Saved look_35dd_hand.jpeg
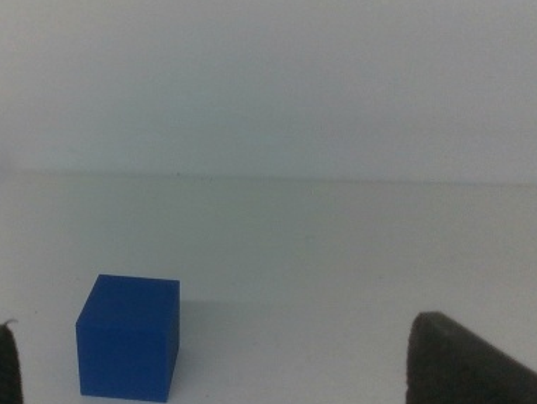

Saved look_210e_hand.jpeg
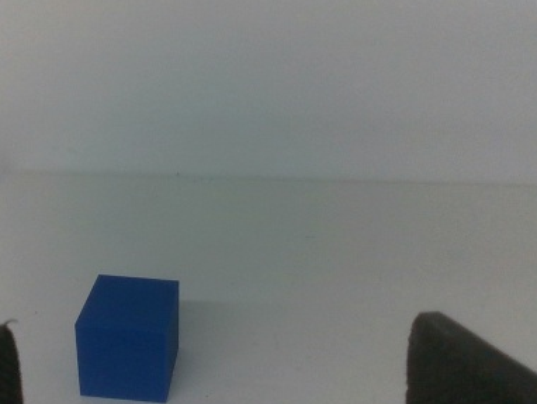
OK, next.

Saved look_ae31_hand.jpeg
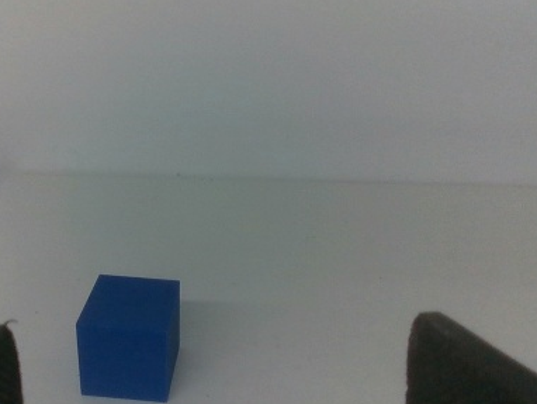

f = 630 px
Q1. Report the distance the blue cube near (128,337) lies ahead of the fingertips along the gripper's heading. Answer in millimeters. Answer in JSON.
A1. {"answer_mm": 192}

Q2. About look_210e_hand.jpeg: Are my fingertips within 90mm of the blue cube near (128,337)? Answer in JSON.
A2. {"answer": false}

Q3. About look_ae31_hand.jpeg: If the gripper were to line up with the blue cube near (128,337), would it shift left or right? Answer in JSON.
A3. {"answer": "left"}

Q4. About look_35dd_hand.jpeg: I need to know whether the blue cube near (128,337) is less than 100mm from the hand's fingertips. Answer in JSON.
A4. {"answer": false}

